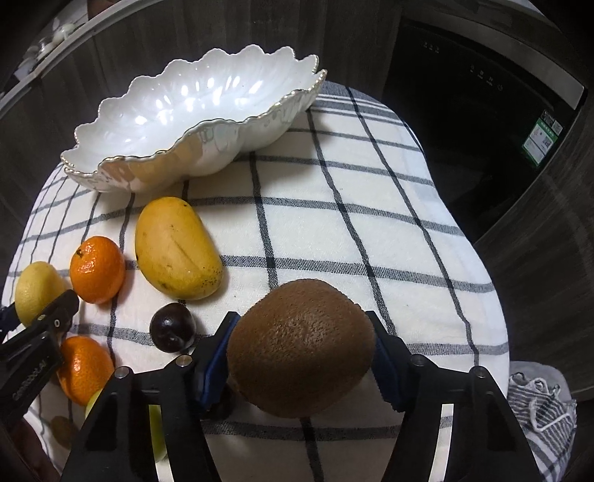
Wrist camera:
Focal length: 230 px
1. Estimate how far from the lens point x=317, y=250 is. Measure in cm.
14.4 cm
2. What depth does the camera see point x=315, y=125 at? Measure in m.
0.216 m
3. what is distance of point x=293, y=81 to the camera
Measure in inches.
7.8 in
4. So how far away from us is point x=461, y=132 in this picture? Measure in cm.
32.4 cm
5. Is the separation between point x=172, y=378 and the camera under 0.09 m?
yes
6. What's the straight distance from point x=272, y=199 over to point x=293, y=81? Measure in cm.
15.4 cm
